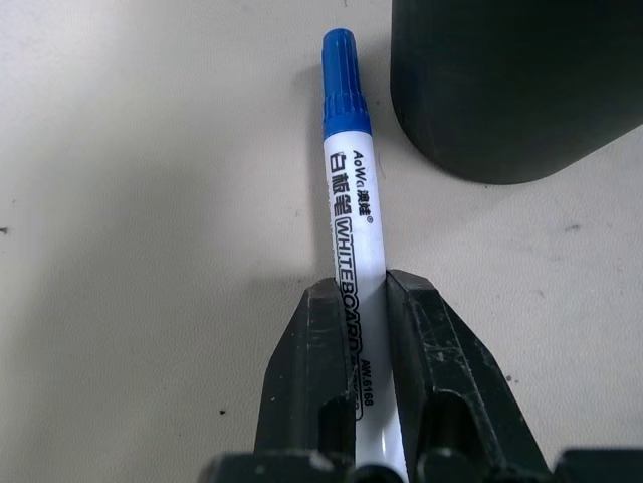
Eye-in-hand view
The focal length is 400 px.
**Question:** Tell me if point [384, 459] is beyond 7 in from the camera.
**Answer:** Nope.

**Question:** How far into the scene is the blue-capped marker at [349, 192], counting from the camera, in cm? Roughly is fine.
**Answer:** I'd say 10 cm.

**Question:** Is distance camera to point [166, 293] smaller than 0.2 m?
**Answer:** Yep.

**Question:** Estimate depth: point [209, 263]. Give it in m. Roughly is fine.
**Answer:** I'd estimate 0.11 m.

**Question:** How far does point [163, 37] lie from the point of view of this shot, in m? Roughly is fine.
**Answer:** Around 0.13 m.

